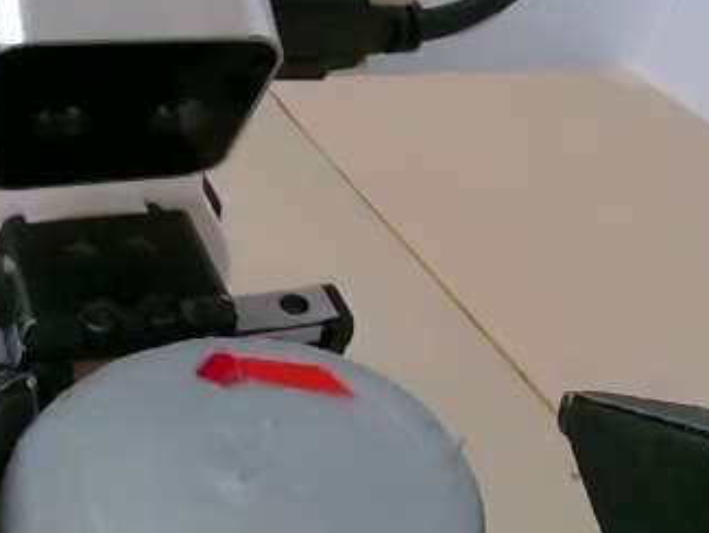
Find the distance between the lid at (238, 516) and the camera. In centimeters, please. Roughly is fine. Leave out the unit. 8
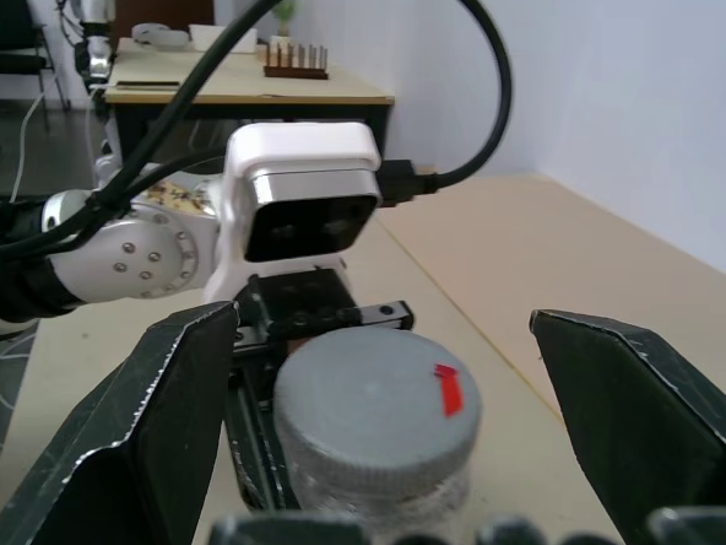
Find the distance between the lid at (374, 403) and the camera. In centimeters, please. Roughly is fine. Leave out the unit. 12
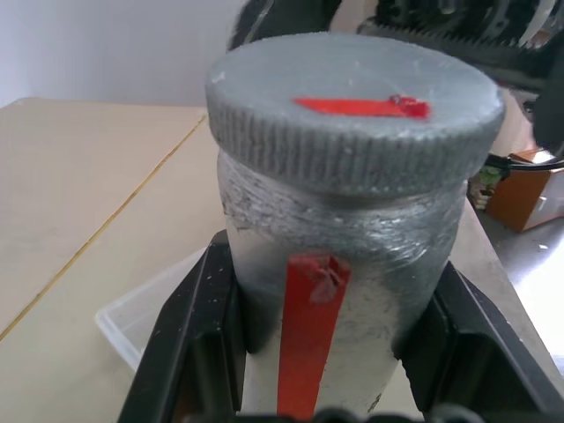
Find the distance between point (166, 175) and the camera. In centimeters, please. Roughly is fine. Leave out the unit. 45
